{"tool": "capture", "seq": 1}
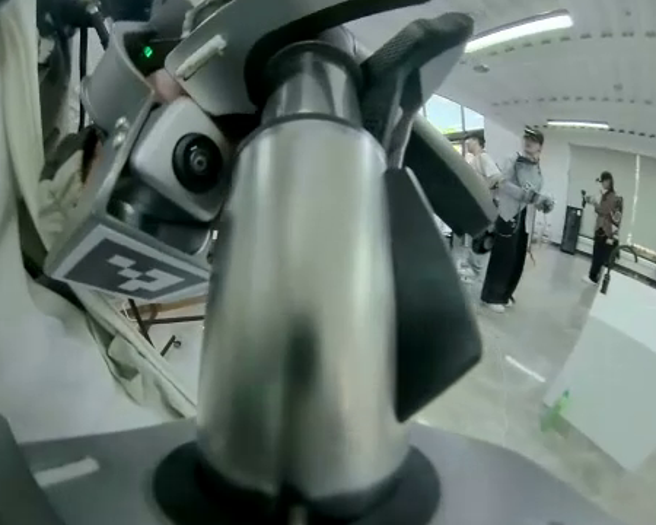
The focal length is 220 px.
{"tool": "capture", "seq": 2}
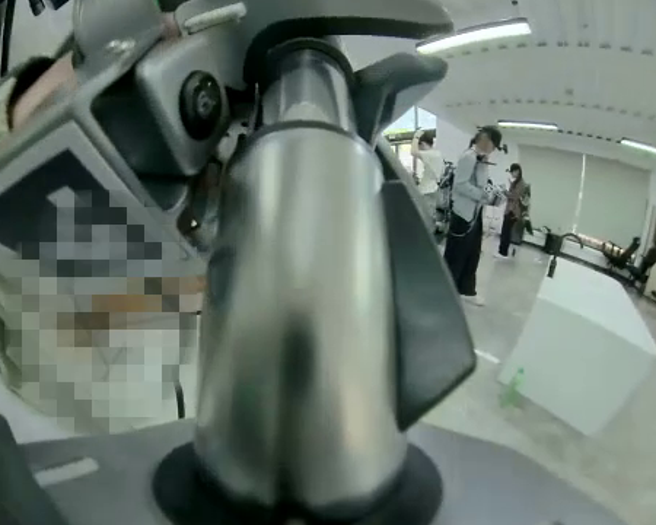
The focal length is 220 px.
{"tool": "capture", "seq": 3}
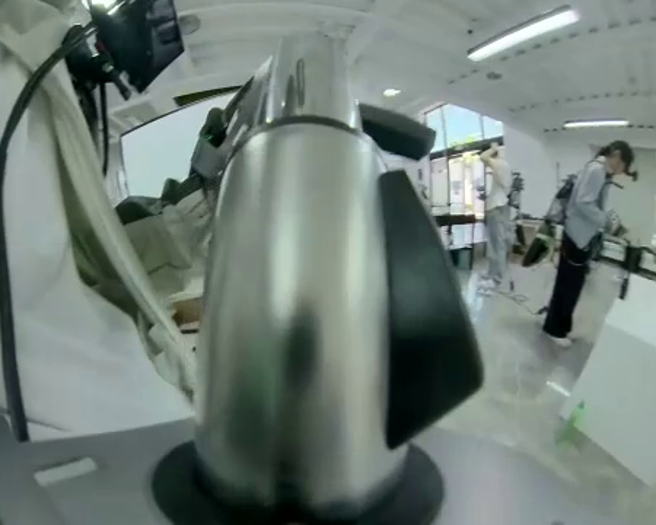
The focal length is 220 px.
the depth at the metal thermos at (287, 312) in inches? About 1.9 inches.
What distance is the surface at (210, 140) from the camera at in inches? About 7.0 inches.
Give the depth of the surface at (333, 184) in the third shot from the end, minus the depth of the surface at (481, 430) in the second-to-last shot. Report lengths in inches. -27.1 inches.
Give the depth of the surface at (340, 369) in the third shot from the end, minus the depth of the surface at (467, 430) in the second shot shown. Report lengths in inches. -28.2 inches.
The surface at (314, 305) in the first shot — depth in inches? About 2.0 inches.
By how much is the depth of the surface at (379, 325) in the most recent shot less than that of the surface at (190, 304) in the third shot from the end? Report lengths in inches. 80.0 inches.
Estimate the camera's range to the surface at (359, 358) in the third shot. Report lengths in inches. About 1.9 inches.
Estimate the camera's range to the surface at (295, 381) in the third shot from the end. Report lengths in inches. About 1.8 inches.
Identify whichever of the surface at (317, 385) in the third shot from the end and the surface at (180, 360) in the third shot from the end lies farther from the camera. The surface at (180, 360) in the third shot from the end.
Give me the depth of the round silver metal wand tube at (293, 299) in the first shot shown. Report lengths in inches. About 2.0 inches.
